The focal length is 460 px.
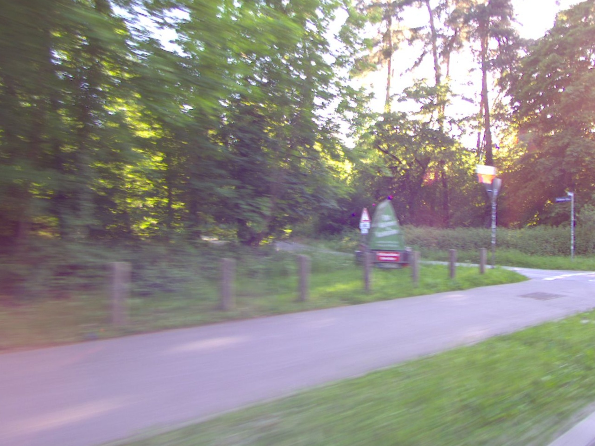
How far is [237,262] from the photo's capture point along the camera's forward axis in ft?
35.5

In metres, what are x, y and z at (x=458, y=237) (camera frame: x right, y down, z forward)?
(8.14, 0.69, 23.03)

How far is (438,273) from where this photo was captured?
38.1 ft

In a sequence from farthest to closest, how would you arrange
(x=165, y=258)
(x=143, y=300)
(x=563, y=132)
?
(x=563, y=132), (x=165, y=258), (x=143, y=300)

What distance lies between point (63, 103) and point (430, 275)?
8.58 metres

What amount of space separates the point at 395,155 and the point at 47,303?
109 feet

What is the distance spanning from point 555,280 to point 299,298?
8674mm

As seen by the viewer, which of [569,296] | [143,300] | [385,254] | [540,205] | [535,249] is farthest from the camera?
[540,205]

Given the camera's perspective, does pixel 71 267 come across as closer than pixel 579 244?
Yes

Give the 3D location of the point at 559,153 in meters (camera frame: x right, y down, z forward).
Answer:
(15.07, -3.83, 26.10)

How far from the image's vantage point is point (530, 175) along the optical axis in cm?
3216

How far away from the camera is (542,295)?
33.3 feet

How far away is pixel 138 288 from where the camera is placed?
7.56m

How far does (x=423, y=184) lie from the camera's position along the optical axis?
39851mm

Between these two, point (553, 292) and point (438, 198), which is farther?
point (438, 198)

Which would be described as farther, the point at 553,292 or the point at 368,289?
the point at 553,292

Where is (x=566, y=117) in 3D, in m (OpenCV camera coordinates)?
(18.13, -6.82, 30.58)

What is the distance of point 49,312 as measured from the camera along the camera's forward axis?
6.51 metres

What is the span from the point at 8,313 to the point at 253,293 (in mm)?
3766

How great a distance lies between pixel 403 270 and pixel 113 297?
8142 millimetres

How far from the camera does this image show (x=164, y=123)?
1263 centimetres

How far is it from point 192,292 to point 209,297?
1.79ft

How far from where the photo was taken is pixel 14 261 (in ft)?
27.8
